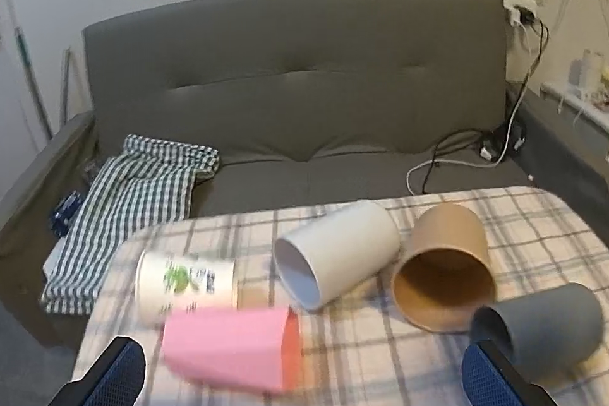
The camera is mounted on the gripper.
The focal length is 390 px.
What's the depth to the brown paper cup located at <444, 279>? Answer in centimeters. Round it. 36 centimetres
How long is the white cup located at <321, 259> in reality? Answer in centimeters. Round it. 12 centimetres
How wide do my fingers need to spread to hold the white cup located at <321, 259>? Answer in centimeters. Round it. 6 centimetres
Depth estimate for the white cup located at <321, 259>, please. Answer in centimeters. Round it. 31 centimetres
